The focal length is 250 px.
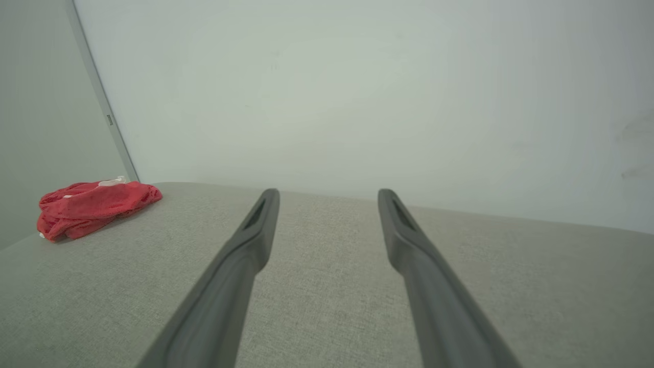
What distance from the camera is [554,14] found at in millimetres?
408

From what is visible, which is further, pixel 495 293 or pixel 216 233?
pixel 216 233

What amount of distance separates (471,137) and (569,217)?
0.28m

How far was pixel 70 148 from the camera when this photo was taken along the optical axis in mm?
791

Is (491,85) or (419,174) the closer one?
(491,85)

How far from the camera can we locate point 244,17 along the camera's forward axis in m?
0.60

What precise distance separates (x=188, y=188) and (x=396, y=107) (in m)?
0.52

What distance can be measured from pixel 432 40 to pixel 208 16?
1.816 feet

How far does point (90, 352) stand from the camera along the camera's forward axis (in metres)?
0.22

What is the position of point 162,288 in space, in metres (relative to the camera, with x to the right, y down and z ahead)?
(-0.192, 0.126, 0.288)

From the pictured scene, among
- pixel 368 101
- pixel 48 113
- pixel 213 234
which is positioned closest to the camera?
pixel 213 234

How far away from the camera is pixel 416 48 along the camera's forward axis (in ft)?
1.65

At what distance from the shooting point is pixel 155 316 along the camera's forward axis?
253 millimetres

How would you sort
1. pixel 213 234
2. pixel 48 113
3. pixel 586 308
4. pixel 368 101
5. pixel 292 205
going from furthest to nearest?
pixel 48 113, pixel 368 101, pixel 292 205, pixel 213 234, pixel 586 308

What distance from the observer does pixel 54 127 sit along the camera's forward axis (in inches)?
29.31

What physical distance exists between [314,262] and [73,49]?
1076 millimetres

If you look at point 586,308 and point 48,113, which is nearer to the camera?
point 586,308

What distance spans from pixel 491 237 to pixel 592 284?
0.11 m

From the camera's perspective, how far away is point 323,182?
0.70 m

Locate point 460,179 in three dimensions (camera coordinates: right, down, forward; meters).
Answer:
(0.312, -0.004, 0.571)

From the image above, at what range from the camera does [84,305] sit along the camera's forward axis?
273 millimetres

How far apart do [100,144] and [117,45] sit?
13.86 inches

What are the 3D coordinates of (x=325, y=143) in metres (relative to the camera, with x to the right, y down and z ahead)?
(0.000, -0.099, 0.652)
